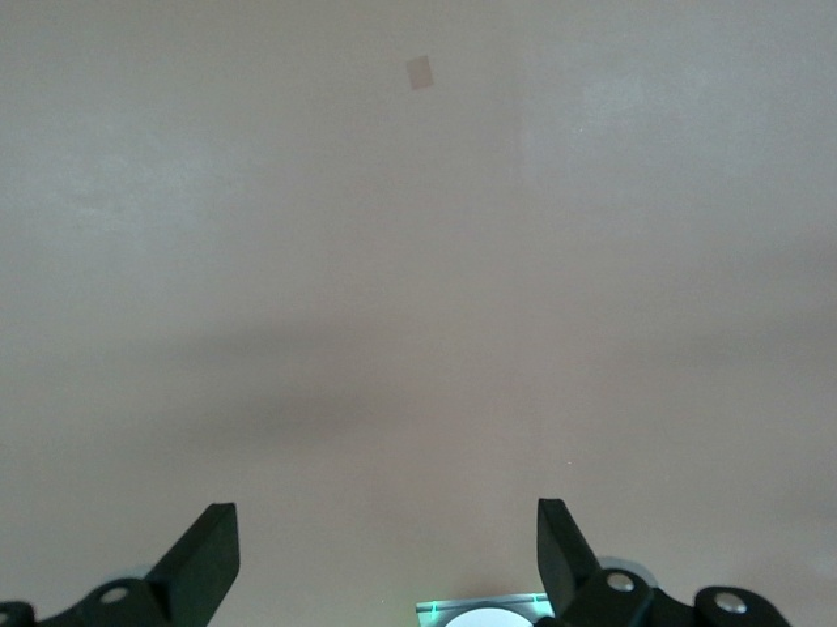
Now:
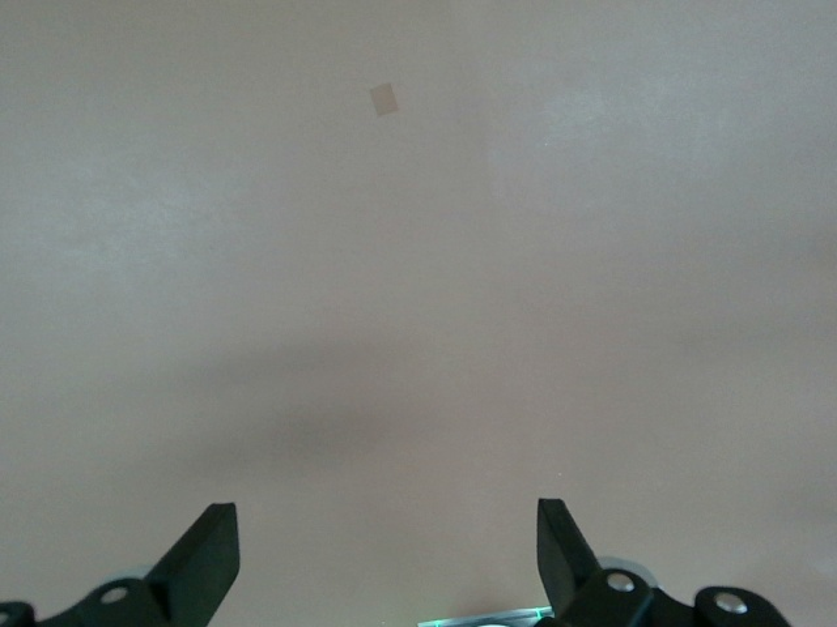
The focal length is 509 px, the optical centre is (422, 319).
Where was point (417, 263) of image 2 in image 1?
[442, 243]
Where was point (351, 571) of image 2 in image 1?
[352, 549]
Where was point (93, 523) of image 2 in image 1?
[94, 487]
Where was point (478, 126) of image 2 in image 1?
[513, 106]
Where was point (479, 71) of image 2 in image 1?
[518, 49]
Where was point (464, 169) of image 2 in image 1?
[496, 149]
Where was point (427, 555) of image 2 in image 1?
[430, 537]
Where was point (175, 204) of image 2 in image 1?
[197, 167]
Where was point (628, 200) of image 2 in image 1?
[659, 192]
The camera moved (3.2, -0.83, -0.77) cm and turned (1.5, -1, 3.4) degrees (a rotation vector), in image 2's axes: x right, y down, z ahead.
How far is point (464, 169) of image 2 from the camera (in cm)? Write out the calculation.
In image 1: (496, 149)
Lens distortion: small
Without the rotation = (496, 149) rotated by (-1.5, 1, -3.4) degrees = (495, 159)
Disparity in x = 495 - 464 = 31 px
Pixels from centre = 495 - 422 = 73 px
Depth = (focal length * move right - pixels from centre * move ahead) / disparity = (509 * 3.2 - 73 * (-0.77)) / 31 = (1628.8 - (-56.21)) / 31 = 1685.01 / 31 = 54.4 cm
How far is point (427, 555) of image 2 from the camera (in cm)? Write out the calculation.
In image 1: (430, 537)
Lens distortion: small
Without the rotation = (430, 537) rotated by (-1.5, 1, -3.4) degrees = (453, 552)
Disparity in x = 453 - 427 = 26 px
Pixels from centre = 453 - 422 = 31 px
Depth = (focal length * move right - pixels from centre * move ahead) / disparity = (509 * 3.2 - 31 * (-0.77)) / 26 = (1628.8 - (-23.87)) / 26 = 1652.67 / 26 = 63.6 cm
